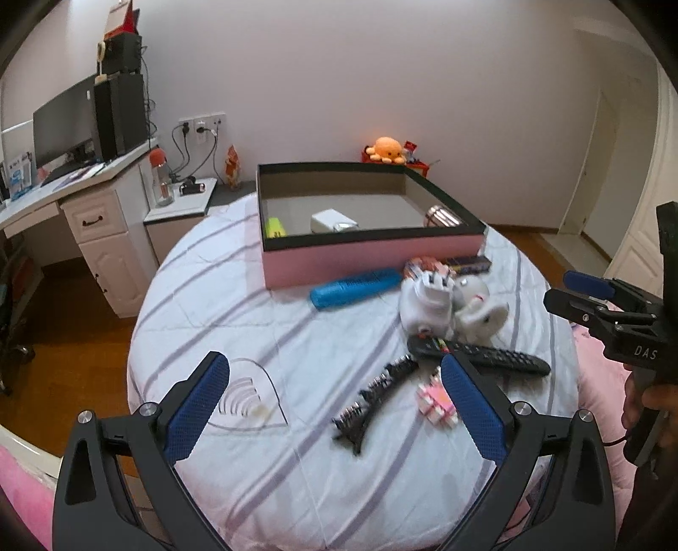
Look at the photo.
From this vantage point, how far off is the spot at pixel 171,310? 22.2 centimeters.
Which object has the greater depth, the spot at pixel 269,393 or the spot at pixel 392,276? The spot at pixel 392,276.
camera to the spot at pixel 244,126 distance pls 109.0 centimeters.
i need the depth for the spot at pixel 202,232 32.7 centimeters.
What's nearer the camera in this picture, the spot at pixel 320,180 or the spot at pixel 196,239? The spot at pixel 196,239.
